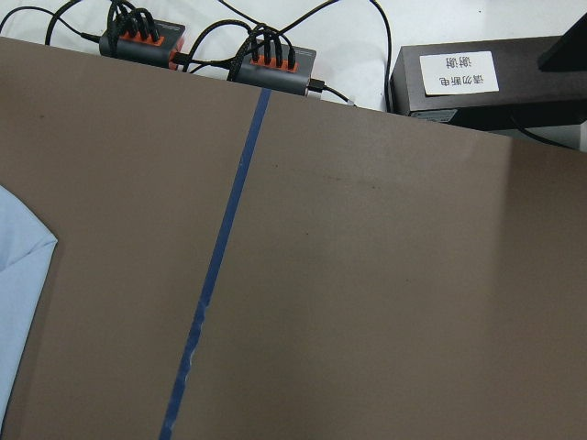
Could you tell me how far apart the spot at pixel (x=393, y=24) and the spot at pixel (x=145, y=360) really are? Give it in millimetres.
502

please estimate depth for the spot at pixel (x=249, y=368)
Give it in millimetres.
371

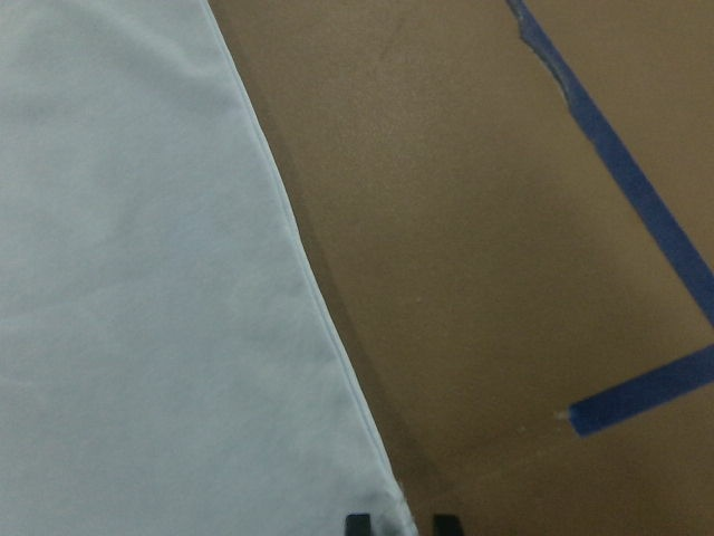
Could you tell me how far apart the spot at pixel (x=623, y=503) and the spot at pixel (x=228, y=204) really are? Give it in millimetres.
172

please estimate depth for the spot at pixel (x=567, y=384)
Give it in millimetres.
168

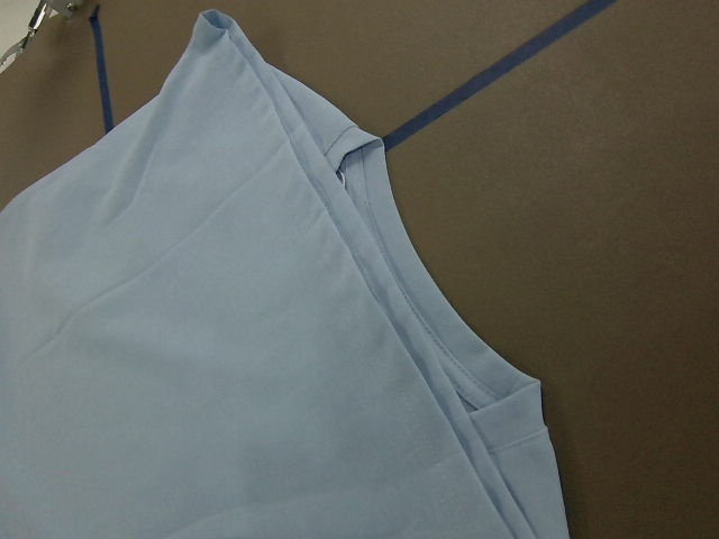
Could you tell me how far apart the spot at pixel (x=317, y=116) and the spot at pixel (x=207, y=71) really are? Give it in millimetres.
132

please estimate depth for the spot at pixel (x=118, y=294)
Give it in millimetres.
368

